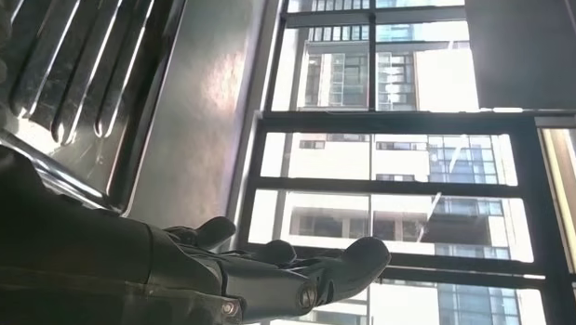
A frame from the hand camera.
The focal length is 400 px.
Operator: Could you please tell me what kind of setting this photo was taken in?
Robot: It was taken indoors, beside a large window that looks out on city buildings.
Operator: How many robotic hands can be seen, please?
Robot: Just one.
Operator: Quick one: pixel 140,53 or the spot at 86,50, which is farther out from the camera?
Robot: Pixel 140,53
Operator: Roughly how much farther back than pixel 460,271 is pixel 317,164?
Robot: 0.50 metres
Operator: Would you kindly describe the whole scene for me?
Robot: A dark robotic hand reaches in from the lower left, in front of a bright window with dark frames. Pale and glassy buildings stand outside, and a shiny metal surface with raised ridges is at the upper left.
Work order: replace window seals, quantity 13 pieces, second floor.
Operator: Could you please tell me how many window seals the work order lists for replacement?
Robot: The work order lists 13 pieces.
